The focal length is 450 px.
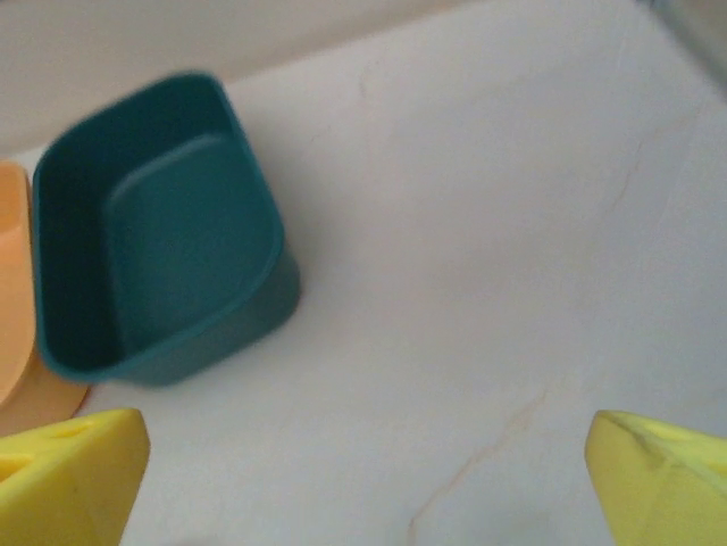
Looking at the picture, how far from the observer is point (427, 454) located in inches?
9.57

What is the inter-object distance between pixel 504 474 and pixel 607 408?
0.064 metres

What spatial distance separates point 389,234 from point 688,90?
9.36 inches

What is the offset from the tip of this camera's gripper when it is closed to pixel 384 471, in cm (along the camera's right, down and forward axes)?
(1.1, 7.5, 15.0)

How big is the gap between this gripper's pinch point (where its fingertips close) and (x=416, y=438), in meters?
0.168

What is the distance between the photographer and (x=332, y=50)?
1.442 feet

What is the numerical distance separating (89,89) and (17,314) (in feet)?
0.788

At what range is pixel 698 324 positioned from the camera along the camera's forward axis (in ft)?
0.792

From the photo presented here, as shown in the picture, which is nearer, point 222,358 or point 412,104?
point 222,358

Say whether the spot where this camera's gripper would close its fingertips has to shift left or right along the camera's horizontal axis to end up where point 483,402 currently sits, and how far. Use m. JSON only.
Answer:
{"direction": "right", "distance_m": 0.067}

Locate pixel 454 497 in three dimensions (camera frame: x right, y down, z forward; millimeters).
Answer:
(49, 116, 230)

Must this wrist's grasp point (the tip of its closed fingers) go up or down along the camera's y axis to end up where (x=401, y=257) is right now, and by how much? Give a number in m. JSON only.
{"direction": "up", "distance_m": 0.044}

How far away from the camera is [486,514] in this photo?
223 millimetres

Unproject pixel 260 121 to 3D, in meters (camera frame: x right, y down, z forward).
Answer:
(-0.093, -0.141, 0.413)

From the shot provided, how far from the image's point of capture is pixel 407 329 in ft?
0.921

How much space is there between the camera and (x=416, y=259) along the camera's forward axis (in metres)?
0.302

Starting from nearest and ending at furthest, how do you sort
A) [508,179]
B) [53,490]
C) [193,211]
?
[53,490] → [508,179] → [193,211]

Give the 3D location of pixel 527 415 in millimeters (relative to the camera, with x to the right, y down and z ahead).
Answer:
(90, 77, 240)

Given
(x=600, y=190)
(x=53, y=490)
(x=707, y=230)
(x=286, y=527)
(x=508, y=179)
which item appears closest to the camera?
(x=53, y=490)

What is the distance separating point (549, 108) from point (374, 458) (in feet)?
0.922

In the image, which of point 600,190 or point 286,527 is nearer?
point 286,527

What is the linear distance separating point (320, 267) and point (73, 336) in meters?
0.166

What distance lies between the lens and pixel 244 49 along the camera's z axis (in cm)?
44.5

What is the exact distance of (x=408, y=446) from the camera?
248 mm

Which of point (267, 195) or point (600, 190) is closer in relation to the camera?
point (267, 195)

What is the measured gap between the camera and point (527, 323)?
10.40 inches

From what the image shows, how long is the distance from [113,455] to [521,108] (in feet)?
1.155
